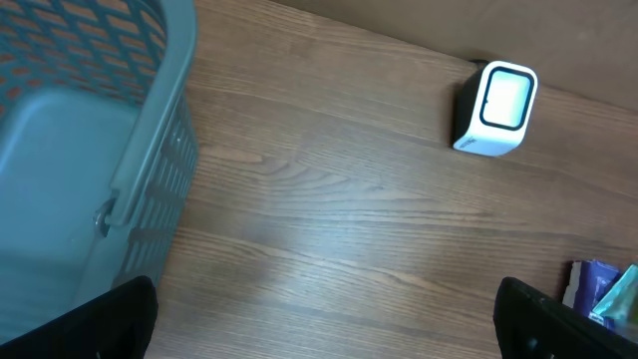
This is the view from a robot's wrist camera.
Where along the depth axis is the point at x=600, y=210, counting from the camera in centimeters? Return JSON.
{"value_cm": 54.7}
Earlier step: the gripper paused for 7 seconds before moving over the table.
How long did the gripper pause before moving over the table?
The gripper paused for 7 seconds.
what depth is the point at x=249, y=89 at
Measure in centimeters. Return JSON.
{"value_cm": 48.6}
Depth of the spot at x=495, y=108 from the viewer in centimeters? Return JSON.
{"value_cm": 46.5}
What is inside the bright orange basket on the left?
The basket on the left is blue-grey rather than orange, and no items can be seen in it.
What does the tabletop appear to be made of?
Wood or wood-look laminate
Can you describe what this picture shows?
A wood-grain surface holds a plastic basket on the left, a small white block-shaped object with a dark-outlined face near the top right, and colourful packets at the right edge, with dark gripper fingers in the lower corners.
